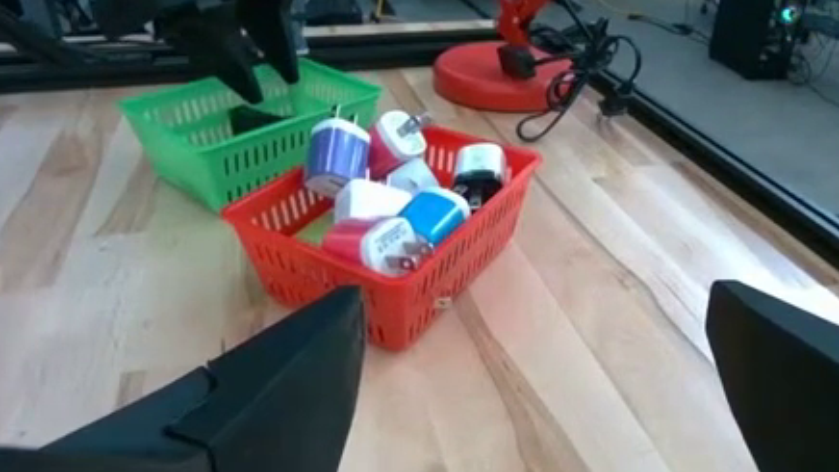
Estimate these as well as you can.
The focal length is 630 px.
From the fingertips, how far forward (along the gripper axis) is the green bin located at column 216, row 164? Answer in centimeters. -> 27.3
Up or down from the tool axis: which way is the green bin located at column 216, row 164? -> down
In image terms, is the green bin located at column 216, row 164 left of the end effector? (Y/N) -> Y
